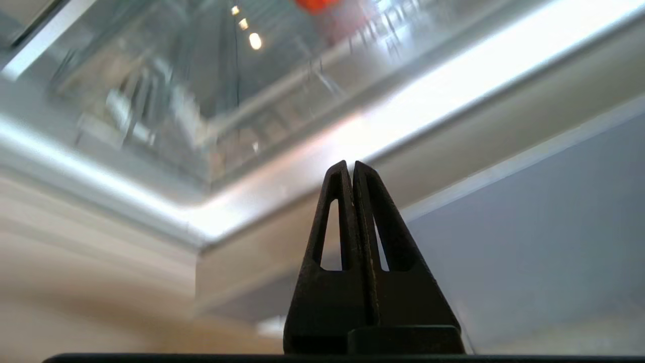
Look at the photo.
[request] How much distance separates the camera from the point at (604, 87)?
a. 0.216 m b. 0.106 m
[reply] a. 0.216 m
[request] The point at (95, 345) is how far from the camera?
a. 0.495 m b. 0.298 m
[reply] a. 0.495 m
[request] What's the depth to the point at (625, 100)?
a. 0.099 m b. 0.208 m
[reply] b. 0.208 m
[request] Find out if the point at (620, 58) is farther than 0.1 m from the camera
a. No b. Yes
[reply] b. Yes
[request] Looking at this photo, is the point at (609, 80) farther from the camera than the point at (137, 257)?
a. Yes b. No
[reply] b. No
